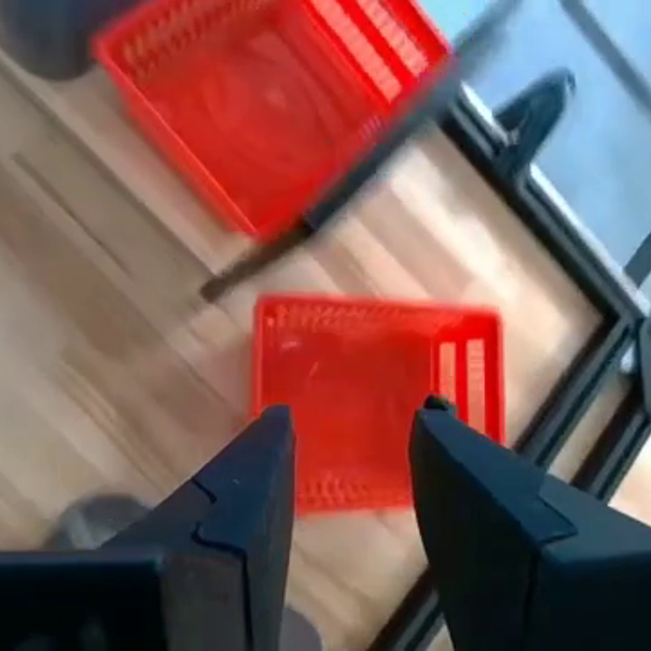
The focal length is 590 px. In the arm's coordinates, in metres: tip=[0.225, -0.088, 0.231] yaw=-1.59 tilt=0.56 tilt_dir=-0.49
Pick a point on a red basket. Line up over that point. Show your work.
Red basket: at (378, 398)
Where the gripper would land: (201, 412)
Offset right in the picture ~ 0.116 m
Offset up in the picture ~ 0.009 m
Picture right, in the arm's axes = (cos(yaw), sin(yaw)) = (cos(-1.59), sin(-1.59)) = (-0.019, -1.000)
Picture up, in the arm's axes = (-sin(yaw), cos(yaw)) = (1.000, -0.019)
Move = offset right * picture right + offset up * picture up = 0.116 * (-0.019, -1.000) + 0.009 * (1.000, -0.019) = (0.007, -0.116) m
New position = tip + move = (0.225, -0.088) + (0.007, -0.116) = (0.232, -0.204) m
Length of the move = sqrt(0.007**2 + (-0.116)**2) = 0.116 m
Lined up already (within 0.02 m)? 0.116 >= 0.02, so no
